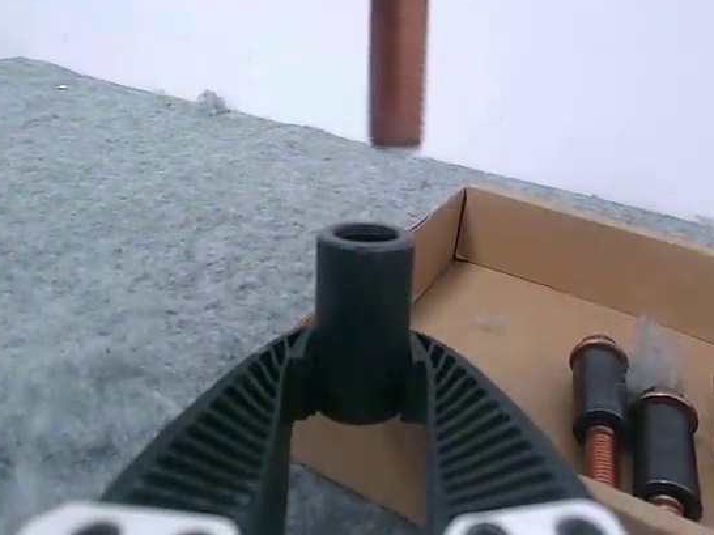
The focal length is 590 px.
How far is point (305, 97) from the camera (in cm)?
48.8
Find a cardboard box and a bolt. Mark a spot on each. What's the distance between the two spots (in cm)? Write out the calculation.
Cardboard box: pixel (519, 276), depth ≈ 28.4 cm
Bolt: pixel (598, 359), depth ≈ 21.1 cm
Difference in the image plane ≈ 2.6 cm
Depth difference = 28.4 − 21.1 = 7.3 cm
Total distance = √(difference in the image plane² + depth difference²) = √(2.6² + 7.3²) = 7.7 cm
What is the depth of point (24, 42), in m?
0.611
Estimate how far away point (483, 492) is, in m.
0.081
